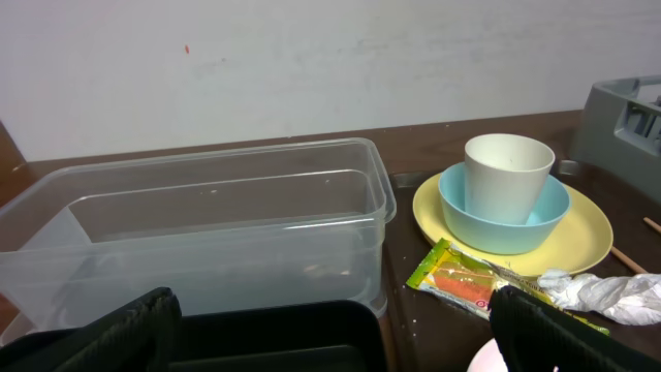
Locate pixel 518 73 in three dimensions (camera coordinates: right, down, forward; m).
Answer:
(0.313, -0.191, 0.564)

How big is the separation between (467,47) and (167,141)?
525 mm

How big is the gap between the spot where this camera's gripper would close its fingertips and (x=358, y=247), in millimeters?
151

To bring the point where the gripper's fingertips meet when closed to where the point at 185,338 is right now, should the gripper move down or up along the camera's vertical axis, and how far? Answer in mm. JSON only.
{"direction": "down", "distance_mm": 78}

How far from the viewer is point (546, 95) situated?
1.934 feet

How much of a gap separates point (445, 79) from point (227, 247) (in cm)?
47.2

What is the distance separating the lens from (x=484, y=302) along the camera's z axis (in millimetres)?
266

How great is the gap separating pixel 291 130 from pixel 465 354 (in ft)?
1.455

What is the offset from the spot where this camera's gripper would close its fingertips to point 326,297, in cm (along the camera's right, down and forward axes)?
(-0.6, 6.0, 18.9)

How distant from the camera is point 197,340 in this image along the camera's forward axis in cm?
24.8

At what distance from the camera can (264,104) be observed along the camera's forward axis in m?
0.559

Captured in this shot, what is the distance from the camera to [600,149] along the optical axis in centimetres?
41.6

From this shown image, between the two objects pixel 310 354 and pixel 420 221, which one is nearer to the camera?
pixel 310 354

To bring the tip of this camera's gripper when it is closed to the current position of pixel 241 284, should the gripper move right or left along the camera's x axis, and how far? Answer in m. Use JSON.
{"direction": "left", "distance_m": 0.073}

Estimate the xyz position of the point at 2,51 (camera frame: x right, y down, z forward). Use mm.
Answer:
(-483, -197, 485)

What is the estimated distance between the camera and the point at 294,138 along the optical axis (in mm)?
587

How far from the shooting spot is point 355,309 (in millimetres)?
237

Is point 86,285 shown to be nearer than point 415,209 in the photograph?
Yes

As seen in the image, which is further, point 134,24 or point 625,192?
point 134,24

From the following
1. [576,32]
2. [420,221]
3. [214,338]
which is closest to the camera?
[214,338]

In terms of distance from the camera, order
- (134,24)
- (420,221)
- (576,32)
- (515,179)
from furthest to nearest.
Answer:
(576,32) → (134,24) → (420,221) → (515,179)

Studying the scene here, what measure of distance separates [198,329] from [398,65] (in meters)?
0.470

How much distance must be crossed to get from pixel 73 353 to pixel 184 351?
0.222m

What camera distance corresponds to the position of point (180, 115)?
556 mm

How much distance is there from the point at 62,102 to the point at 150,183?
0.334 metres

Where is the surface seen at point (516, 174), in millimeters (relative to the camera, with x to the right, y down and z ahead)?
(155, -11, 284)

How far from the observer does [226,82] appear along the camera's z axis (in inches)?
21.07
